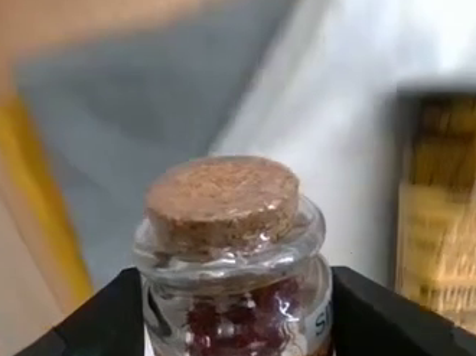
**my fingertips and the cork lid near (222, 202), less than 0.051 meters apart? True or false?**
True

